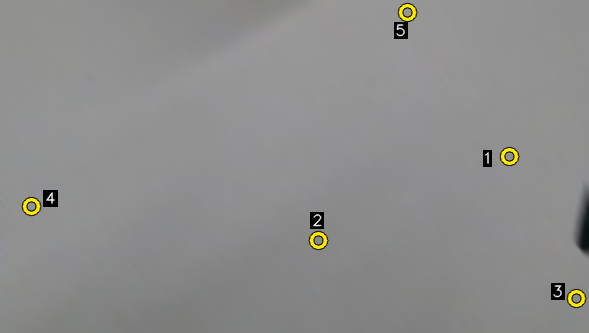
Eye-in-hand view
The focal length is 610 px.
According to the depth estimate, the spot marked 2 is 197 millimetres from the camera.
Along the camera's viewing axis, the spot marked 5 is 265 millimetres out.
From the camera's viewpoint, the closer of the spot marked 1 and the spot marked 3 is the spot marked 3.
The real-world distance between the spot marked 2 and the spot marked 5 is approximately 121 millimetres.
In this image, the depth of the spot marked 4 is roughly 198 millimetres.
